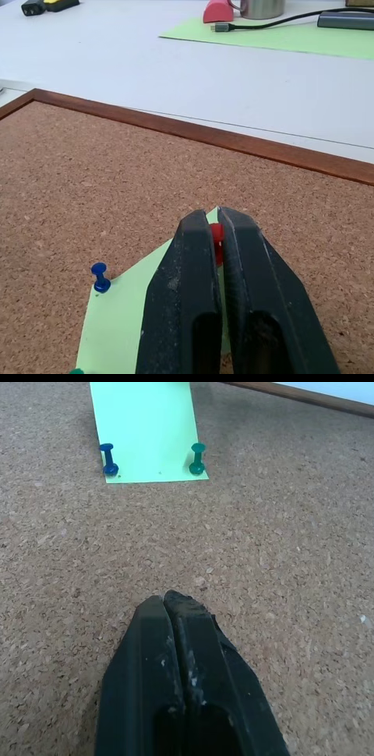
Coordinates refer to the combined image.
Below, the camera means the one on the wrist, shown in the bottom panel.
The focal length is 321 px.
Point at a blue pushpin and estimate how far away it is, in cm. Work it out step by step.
Location: (109, 459)
Edges: (107, 444), (111, 476)
Size in the image = √((111 - 107)² + (476 - 444)²) = 32 px
Physical size ≈ 1.5 cm
Distance = focal length · physical size / size in the image = 321 · 1.5 / 32 = 15.0 cm
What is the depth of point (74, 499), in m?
0.14
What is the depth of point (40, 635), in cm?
10.0
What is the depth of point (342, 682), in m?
0.10
